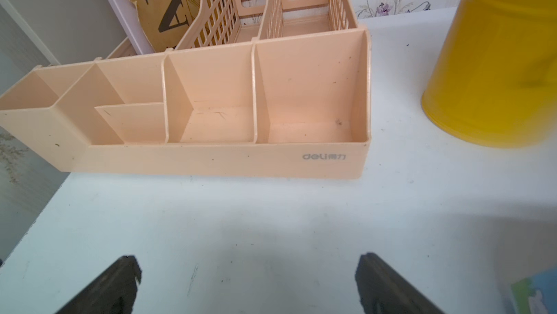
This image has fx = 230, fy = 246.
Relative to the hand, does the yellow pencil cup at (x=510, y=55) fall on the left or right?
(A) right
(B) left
(A)
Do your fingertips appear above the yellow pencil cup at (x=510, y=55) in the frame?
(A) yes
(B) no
(B)
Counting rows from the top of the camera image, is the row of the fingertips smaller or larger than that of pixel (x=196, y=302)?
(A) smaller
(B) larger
(A)
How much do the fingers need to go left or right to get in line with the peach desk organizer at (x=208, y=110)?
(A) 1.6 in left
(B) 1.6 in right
(A)
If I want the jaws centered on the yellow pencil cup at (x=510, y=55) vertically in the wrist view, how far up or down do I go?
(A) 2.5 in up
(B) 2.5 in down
(A)
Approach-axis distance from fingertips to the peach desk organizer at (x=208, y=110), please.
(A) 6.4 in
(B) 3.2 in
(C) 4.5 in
(A)
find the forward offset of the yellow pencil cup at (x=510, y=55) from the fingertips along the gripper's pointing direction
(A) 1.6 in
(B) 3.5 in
(B)
